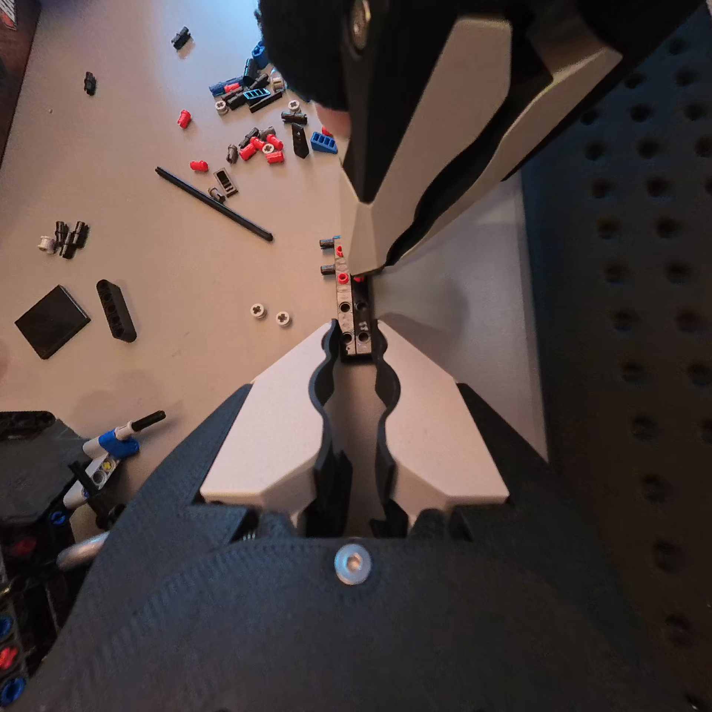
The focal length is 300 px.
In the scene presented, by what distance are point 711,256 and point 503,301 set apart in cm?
8.2

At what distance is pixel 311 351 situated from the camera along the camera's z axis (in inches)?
4.32

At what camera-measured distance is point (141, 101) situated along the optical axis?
0.21 m

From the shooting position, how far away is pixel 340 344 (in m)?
0.15

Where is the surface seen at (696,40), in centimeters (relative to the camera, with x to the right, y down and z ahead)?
(17.6, -16.3, 15.5)

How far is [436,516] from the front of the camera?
2.31 inches

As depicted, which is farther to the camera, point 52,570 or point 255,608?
point 52,570

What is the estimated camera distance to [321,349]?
11.1cm

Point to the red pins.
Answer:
(342, 278)

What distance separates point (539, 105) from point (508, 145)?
11 millimetres

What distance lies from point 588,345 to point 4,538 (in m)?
0.23

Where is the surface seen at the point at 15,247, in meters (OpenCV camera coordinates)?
(-0.217, -0.069, 0.190)

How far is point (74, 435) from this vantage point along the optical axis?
0.460ft

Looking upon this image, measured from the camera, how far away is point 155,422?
0.475 ft

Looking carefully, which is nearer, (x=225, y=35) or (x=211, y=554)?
(x=211, y=554)

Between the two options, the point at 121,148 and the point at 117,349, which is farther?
the point at 121,148

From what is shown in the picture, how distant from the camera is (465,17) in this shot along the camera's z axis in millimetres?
49

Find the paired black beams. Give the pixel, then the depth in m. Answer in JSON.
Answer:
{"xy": [353, 308], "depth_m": 0.152}

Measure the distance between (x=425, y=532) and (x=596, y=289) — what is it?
0.13 m
